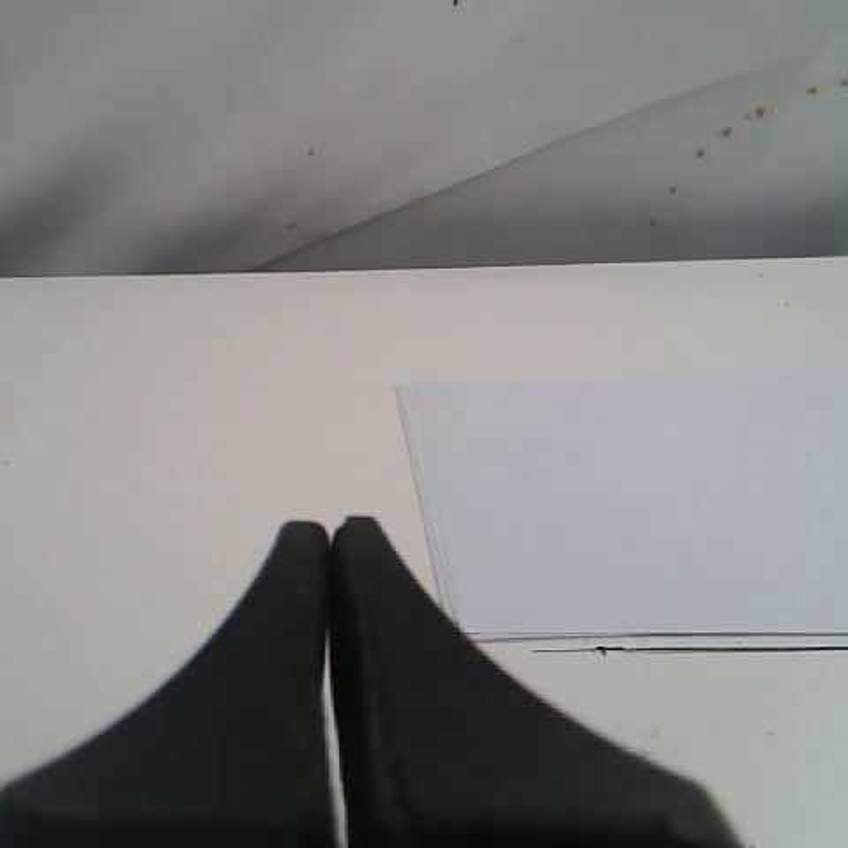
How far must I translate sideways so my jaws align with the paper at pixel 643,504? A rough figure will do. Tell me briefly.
Measured left/right from the fingertips, the paper at pixel 643,504 sits 0.16 metres to the right.
